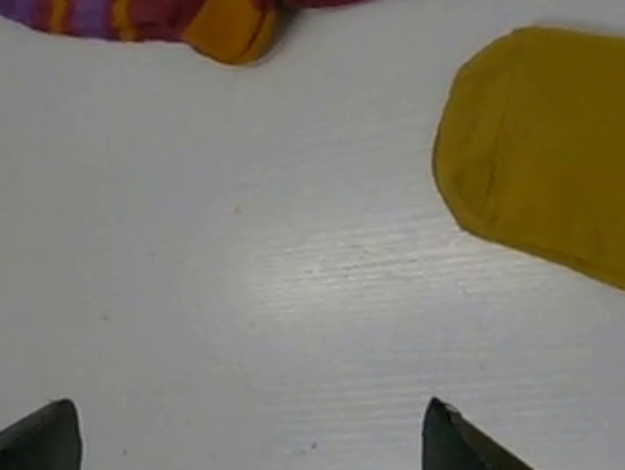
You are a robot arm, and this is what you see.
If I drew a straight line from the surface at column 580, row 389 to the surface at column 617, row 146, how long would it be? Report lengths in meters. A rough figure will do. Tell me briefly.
I'd say 0.09m.
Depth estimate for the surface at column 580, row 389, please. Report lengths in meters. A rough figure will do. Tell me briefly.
About 0.32m from the camera.
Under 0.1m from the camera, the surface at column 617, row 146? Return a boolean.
False
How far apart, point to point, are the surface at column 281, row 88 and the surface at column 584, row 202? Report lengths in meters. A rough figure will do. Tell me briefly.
Somewhere around 0.15m.
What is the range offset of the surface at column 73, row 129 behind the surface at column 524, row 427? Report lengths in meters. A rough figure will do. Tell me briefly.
It's 0.14m deeper.
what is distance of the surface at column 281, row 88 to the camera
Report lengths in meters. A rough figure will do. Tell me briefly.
Roughly 0.39m.
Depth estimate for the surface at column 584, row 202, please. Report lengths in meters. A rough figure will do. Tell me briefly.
That's 0.31m.
